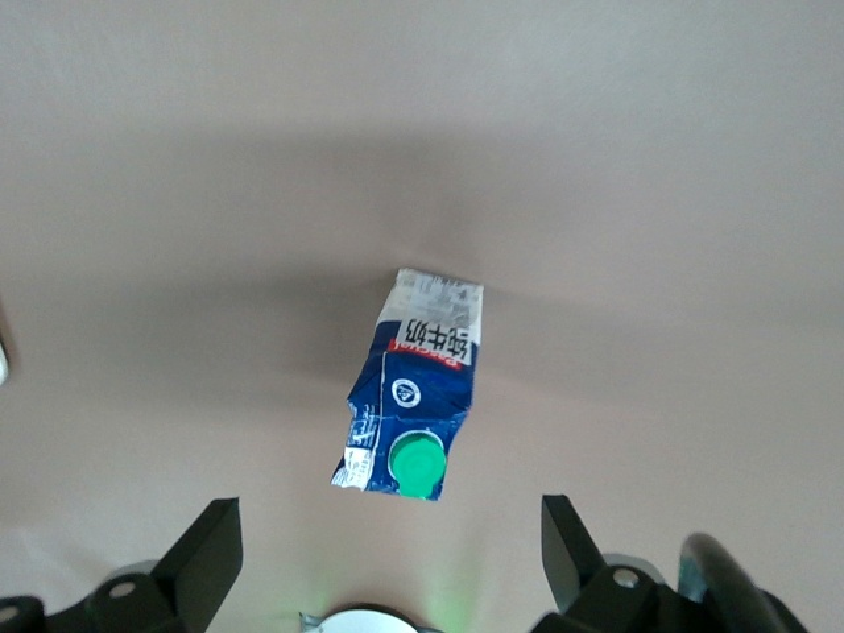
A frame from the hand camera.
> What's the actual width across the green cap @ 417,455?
30 millimetres
